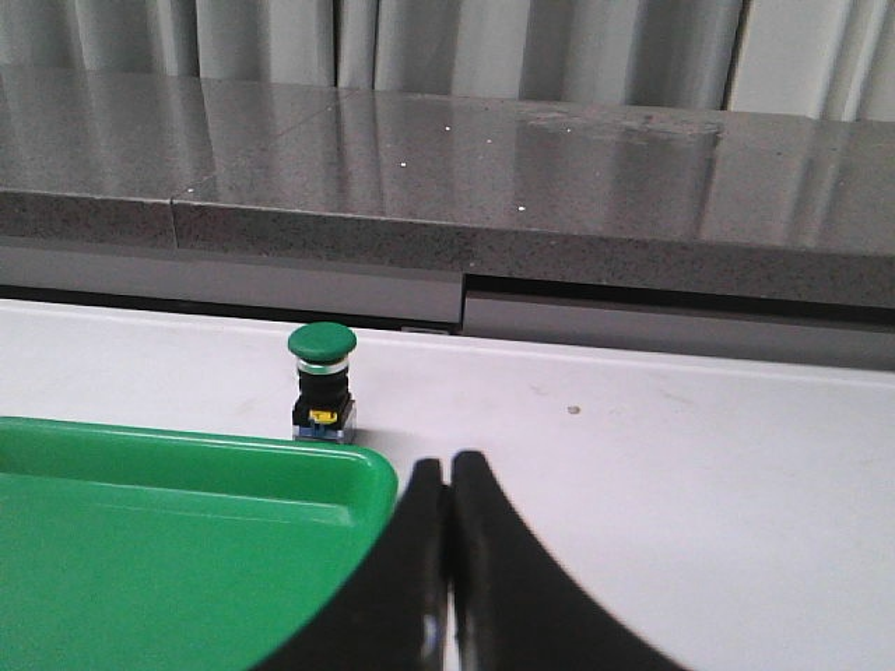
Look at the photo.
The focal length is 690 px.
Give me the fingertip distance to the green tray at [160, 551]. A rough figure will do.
27 cm.
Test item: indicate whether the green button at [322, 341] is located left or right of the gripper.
Left.
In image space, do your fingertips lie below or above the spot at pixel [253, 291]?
Below.
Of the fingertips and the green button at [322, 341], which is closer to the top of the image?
The green button at [322, 341].
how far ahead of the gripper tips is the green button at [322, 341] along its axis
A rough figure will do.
25 cm.
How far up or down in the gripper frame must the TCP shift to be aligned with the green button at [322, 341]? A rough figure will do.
Down by 7 cm.
